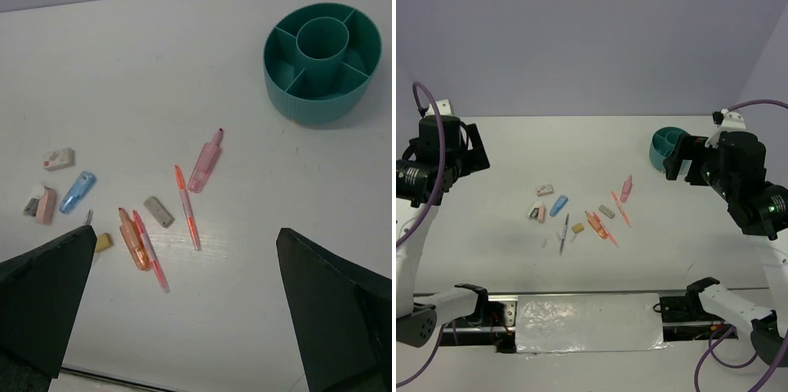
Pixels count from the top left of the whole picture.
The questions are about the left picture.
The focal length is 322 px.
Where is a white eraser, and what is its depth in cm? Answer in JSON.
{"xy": [59, 159], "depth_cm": 58.4}
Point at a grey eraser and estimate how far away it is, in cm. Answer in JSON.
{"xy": [158, 210], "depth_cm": 51.8}
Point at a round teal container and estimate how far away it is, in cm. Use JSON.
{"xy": [311, 101], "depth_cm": 41.1}
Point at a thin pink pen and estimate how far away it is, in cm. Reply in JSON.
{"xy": [148, 246], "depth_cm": 51.6}
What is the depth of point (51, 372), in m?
0.11
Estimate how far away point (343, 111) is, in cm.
44.3
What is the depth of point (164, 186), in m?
0.54
